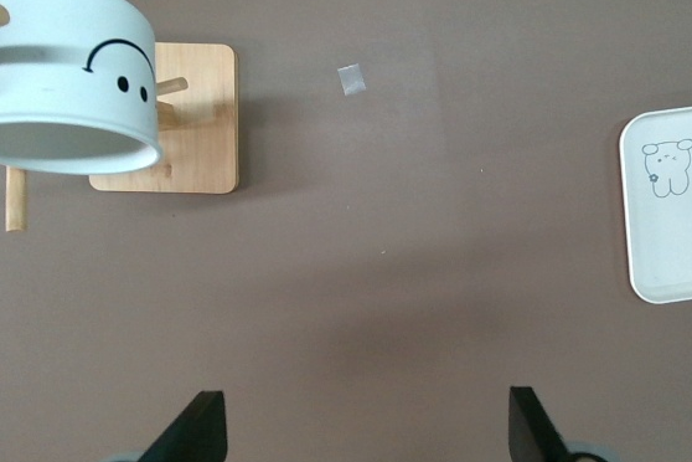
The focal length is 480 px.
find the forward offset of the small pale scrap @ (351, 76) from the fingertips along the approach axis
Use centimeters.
37.8 centimeters along the approach axis.
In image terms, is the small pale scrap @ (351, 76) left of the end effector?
yep
